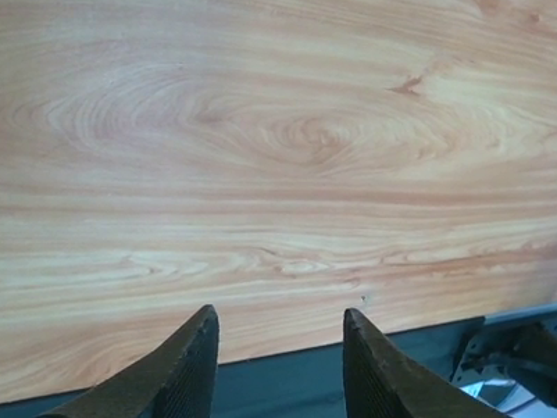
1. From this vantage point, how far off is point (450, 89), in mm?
368 mm
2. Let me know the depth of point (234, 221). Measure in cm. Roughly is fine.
33 cm
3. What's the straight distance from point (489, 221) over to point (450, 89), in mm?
143 mm
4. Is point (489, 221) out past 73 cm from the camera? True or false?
False
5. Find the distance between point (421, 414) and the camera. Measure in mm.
75 mm
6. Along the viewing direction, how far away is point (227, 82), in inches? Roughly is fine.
11 in
